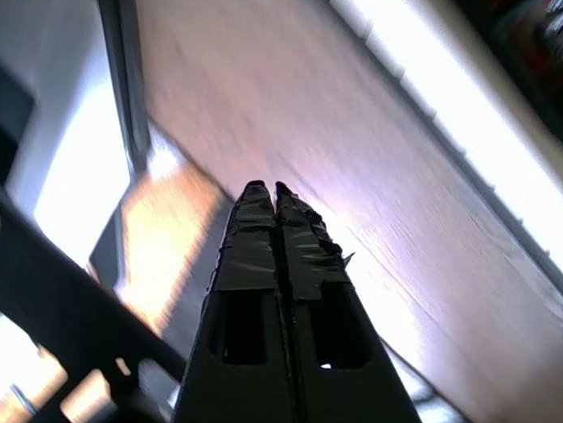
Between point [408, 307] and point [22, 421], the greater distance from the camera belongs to point [408, 307].
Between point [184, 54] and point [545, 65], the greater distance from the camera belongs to point [184, 54].
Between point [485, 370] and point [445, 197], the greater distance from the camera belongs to point [485, 370].
